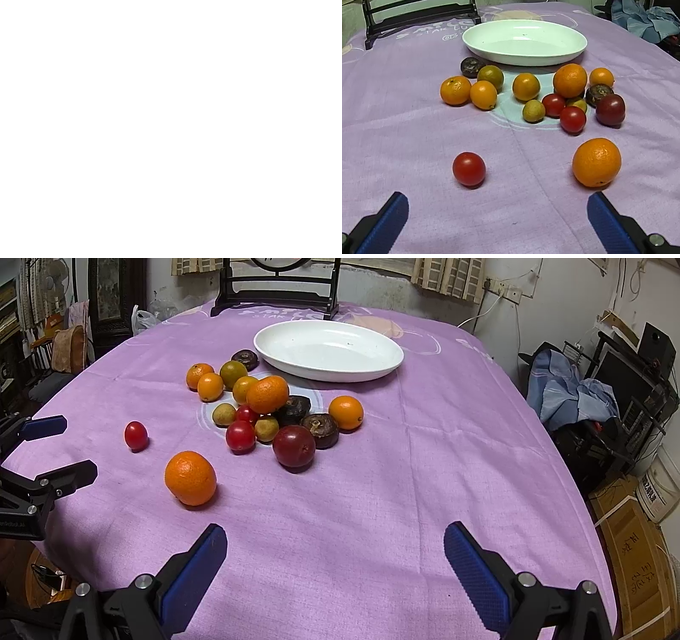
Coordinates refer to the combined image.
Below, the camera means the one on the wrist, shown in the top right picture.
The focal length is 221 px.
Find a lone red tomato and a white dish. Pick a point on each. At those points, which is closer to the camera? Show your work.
Lone red tomato: at (469, 169), depth ≈ 18.3 cm
White dish: at (483, 41), depth ≈ 45.9 cm
Compare the depths: 18.3 < 45.9
Closer to the camera: lone red tomato
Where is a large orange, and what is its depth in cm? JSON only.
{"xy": [596, 162], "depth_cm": 16.5}
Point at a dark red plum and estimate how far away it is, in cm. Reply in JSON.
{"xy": [610, 110], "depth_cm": 23.2}
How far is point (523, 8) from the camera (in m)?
0.68
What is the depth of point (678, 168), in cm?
18.3
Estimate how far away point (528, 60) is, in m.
0.33
